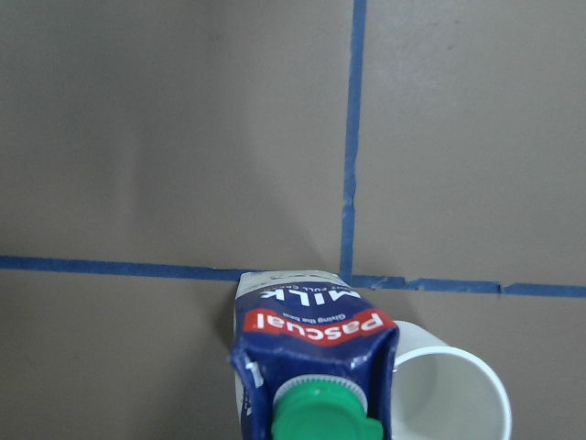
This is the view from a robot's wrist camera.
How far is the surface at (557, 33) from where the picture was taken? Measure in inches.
14.6
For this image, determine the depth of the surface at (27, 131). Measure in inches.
12.9
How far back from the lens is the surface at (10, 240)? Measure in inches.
12.9
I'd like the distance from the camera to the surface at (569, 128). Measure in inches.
14.6
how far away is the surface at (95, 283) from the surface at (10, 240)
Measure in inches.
2.8
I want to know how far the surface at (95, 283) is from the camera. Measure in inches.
13.2
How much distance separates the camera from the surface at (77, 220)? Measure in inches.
13.1
